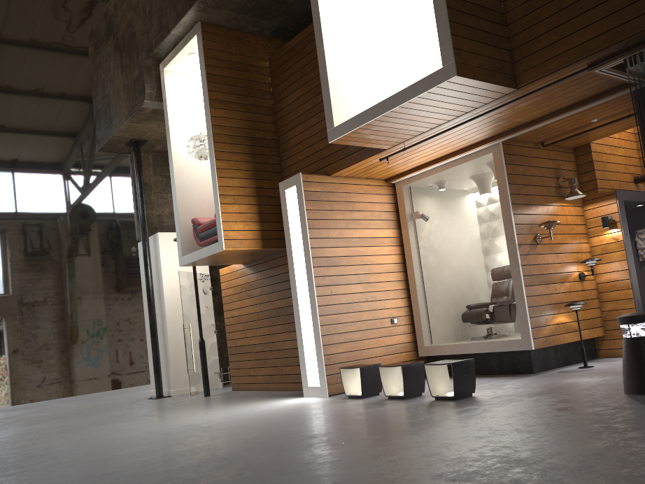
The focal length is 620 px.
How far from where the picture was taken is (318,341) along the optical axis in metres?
8.33

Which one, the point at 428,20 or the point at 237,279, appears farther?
the point at 237,279

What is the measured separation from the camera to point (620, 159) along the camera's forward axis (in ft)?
30.6

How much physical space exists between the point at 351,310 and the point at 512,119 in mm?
3324

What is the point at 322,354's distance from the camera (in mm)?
8268

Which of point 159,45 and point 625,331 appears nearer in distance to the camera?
point 625,331

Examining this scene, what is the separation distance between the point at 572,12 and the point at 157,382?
947cm

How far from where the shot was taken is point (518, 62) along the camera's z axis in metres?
6.34

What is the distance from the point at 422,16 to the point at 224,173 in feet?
11.7

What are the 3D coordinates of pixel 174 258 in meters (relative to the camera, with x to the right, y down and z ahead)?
(-2.95, 0.33, 12.41)

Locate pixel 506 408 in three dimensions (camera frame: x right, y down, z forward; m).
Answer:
(1.62, 1.47, 5.38)

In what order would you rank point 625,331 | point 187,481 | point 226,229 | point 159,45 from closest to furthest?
point 187,481
point 625,331
point 226,229
point 159,45

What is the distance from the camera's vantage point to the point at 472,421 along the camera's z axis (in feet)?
16.3

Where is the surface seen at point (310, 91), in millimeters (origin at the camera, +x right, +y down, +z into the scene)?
(-169, -2222, 9235)

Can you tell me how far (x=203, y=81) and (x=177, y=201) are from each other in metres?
2.05

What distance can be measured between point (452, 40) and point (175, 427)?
506cm

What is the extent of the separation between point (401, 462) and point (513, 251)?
4670 mm

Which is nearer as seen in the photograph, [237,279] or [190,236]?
[190,236]

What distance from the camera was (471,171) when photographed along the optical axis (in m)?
9.10

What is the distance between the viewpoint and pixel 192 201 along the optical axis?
34.5 ft

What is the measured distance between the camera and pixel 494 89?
6.28m

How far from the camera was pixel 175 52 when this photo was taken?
1027 centimetres

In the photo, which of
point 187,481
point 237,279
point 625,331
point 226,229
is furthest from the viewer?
point 237,279
